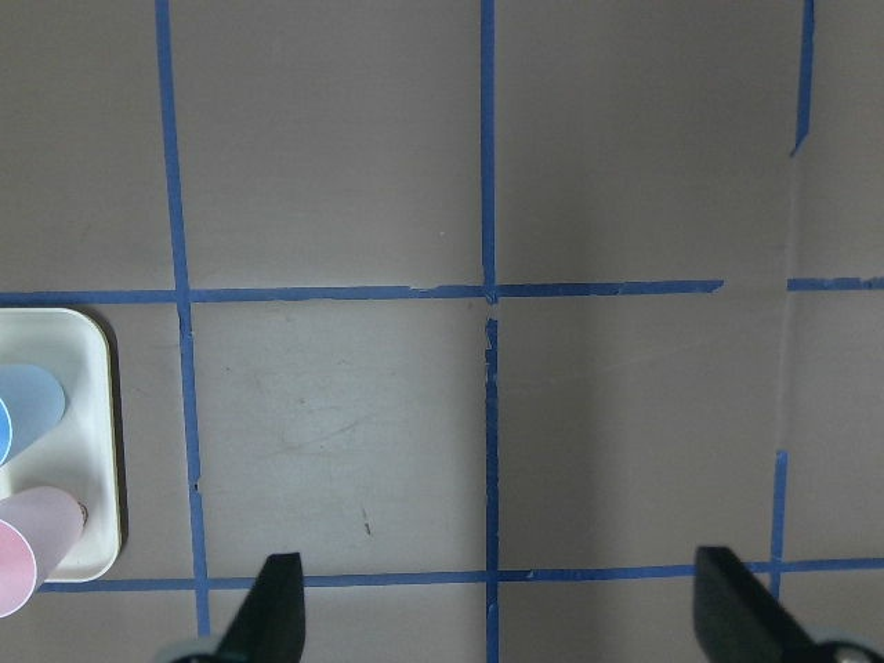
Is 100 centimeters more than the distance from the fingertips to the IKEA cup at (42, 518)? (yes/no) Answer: yes
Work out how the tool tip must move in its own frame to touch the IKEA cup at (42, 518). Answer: 30.9 centimeters to the left, 11.1 centimeters down, 29.2 centimeters forward
